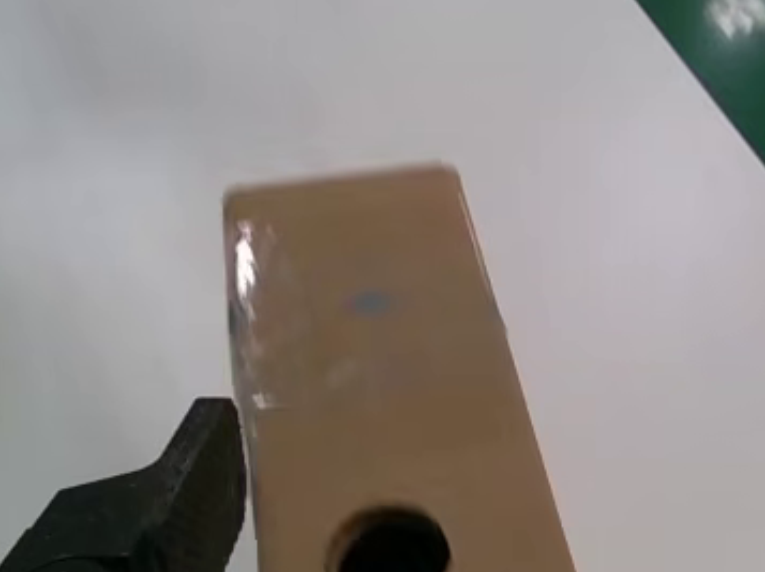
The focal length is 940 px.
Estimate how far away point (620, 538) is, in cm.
42.9
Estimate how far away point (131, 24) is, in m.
0.602
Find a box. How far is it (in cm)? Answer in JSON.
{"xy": [395, 410], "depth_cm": 17.3}
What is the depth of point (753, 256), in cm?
52.6
